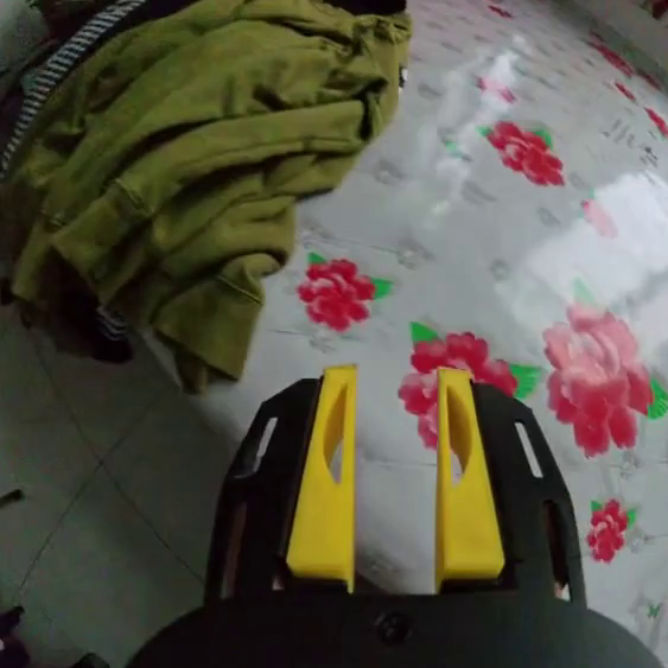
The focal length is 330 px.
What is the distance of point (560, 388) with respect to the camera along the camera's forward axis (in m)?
0.348

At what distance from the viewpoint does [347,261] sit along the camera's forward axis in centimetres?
39.0

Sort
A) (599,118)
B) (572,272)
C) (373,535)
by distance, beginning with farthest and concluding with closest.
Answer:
(599,118) > (572,272) > (373,535)

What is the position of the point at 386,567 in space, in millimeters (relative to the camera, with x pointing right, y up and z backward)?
(43, -232, -279)

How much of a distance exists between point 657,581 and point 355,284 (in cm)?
64.8

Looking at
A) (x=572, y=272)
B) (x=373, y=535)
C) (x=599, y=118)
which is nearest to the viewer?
(x=373, y=535)

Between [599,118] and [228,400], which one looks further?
[599,118]

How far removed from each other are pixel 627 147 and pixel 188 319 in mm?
990

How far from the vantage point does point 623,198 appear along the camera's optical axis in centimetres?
47.5

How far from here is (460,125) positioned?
1.594 ft

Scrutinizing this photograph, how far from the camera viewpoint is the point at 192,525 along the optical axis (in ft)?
3.629

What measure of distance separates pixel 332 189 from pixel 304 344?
21.4 centimetres

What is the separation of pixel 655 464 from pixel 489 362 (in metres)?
0.331

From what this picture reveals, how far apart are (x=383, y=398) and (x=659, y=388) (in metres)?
0.451

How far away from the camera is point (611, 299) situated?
1.295ft

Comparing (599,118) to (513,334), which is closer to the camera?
(513,334)

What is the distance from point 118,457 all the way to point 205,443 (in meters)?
0.413

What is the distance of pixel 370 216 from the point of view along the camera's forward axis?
41.2 centimetres

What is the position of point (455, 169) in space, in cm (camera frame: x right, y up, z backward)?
(17.0, 25.2, -44.8)

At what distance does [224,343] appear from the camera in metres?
0.330

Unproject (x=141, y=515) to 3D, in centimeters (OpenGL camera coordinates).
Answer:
(-80.3, -67.9, -110.9)

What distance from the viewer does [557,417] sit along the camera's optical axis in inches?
13.25
